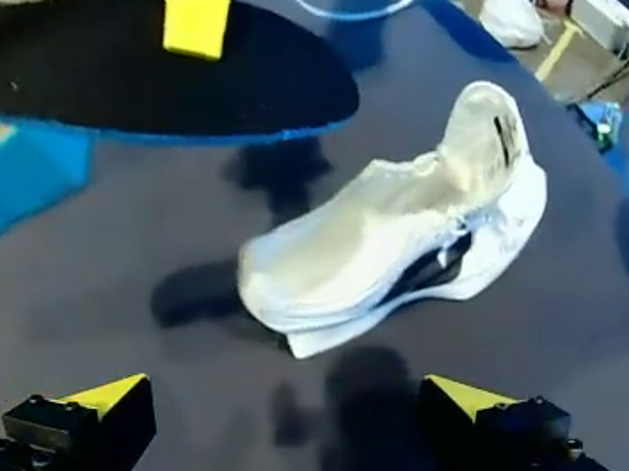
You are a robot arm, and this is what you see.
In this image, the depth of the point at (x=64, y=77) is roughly 8.6 cm.
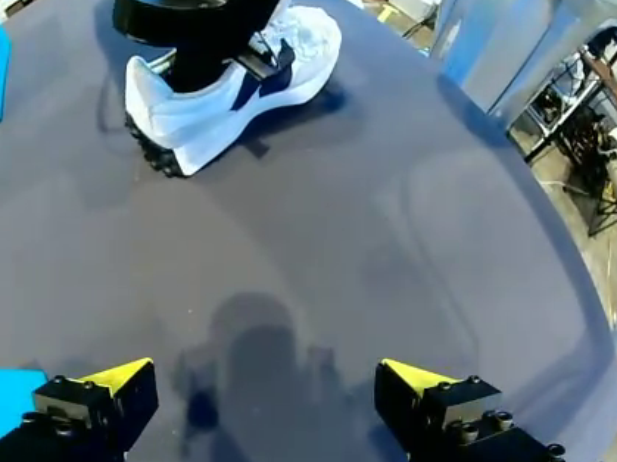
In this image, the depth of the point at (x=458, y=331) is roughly 26.8 cm.
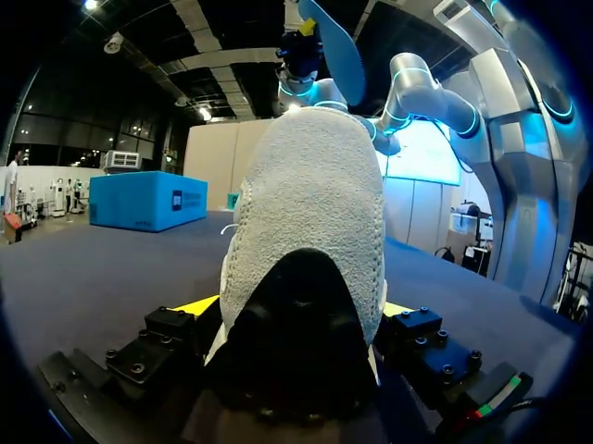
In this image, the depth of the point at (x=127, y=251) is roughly 22.6 cm.
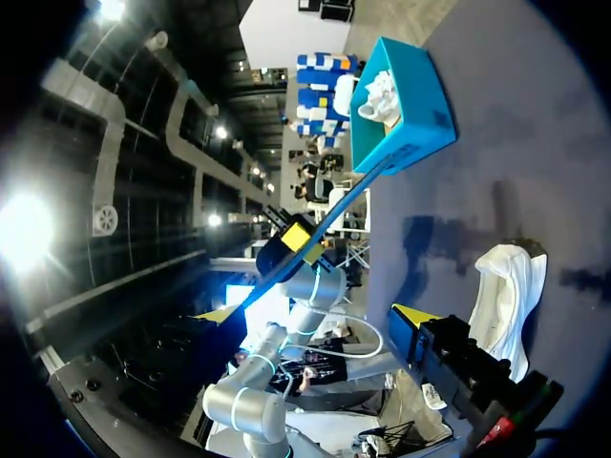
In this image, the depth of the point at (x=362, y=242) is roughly 337.1 cm.
